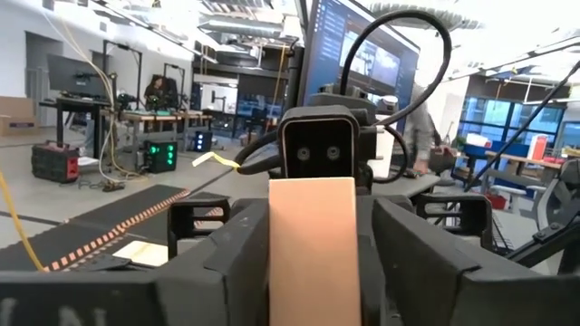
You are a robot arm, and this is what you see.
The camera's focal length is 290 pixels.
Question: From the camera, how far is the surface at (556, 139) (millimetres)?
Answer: 4379 mm

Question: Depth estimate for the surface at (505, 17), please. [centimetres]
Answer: 371.3 cm

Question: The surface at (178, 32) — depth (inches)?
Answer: 205.6 in

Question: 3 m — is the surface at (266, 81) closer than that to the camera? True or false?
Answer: false

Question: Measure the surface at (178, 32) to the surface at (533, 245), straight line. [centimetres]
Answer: 593.6 cm

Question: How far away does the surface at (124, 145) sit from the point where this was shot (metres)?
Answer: 4.077 m

